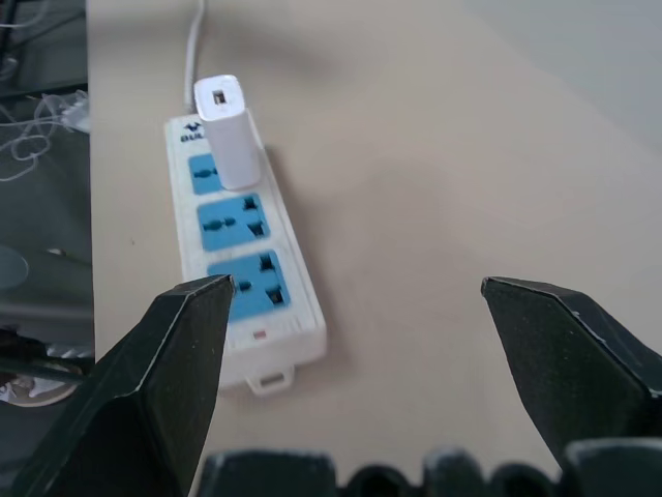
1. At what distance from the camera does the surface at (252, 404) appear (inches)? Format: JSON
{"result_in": 7.4}
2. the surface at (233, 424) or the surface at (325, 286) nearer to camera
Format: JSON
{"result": "surface at (233, 424)"}
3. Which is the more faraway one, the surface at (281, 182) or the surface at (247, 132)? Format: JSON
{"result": "surface at (281, 182)"}
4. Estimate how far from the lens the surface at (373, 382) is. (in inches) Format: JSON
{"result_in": 7.7}
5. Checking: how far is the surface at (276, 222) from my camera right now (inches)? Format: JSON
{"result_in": 8.3}
